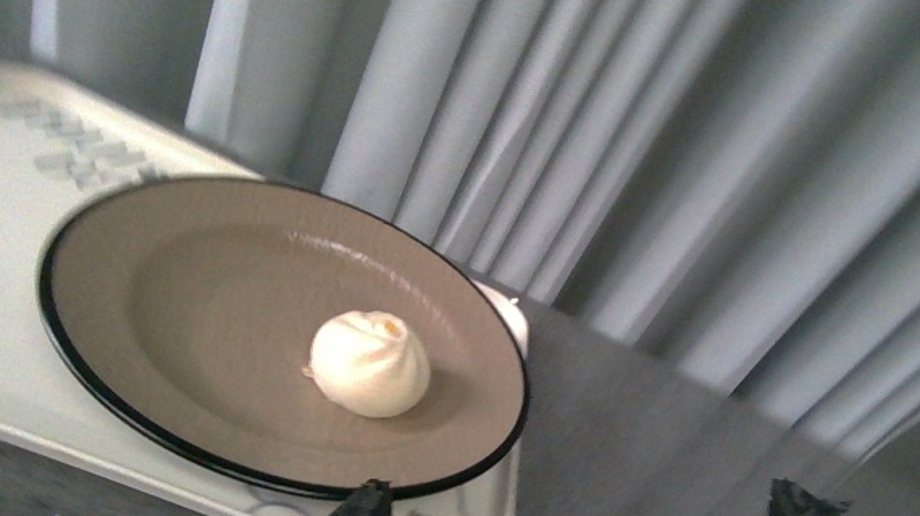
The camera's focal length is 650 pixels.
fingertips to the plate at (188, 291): 28.4 cm
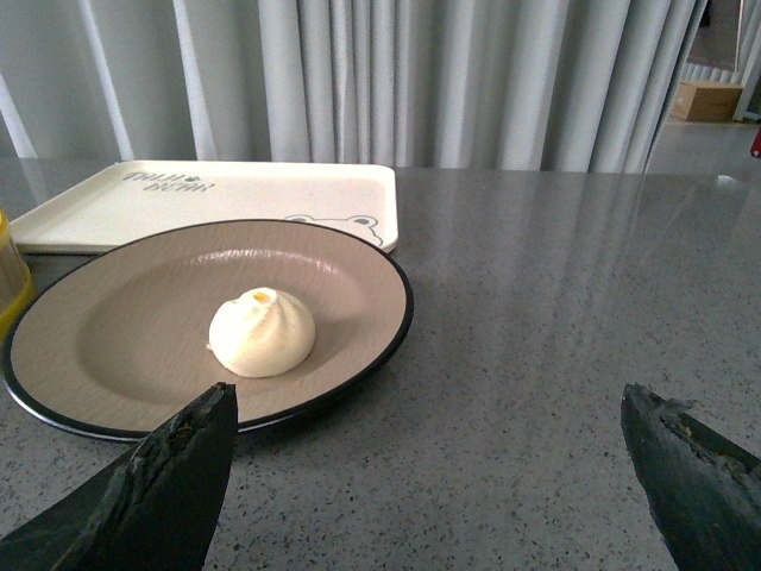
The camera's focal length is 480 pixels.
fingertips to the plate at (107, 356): 23.2 cm
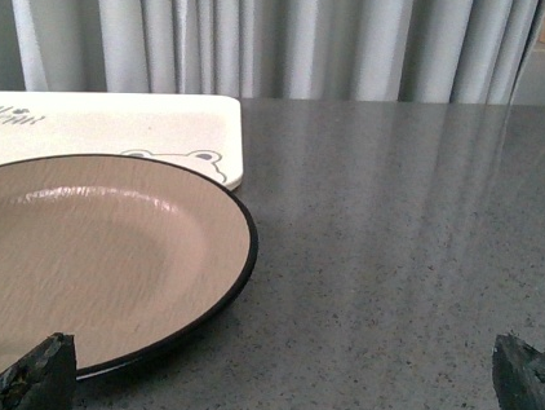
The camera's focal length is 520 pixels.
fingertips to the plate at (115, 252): 24.2 cm
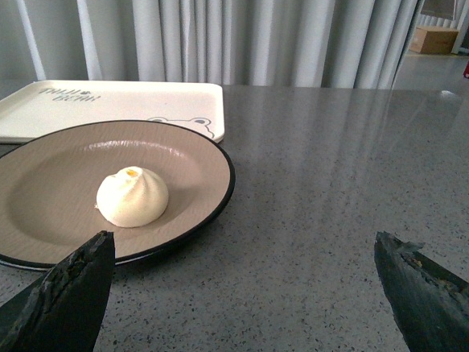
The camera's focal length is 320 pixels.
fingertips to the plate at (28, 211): 23.3 cm
